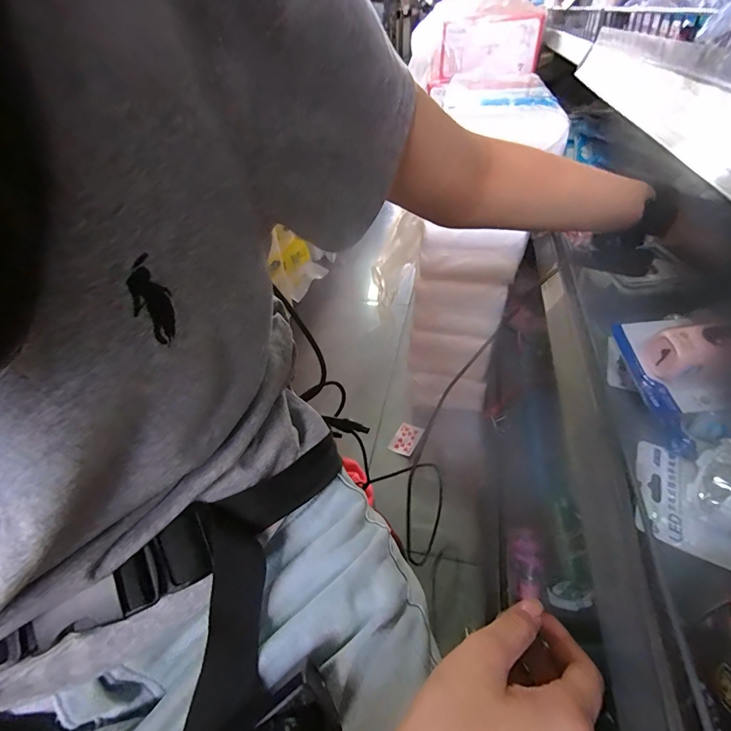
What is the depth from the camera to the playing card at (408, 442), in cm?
90.7
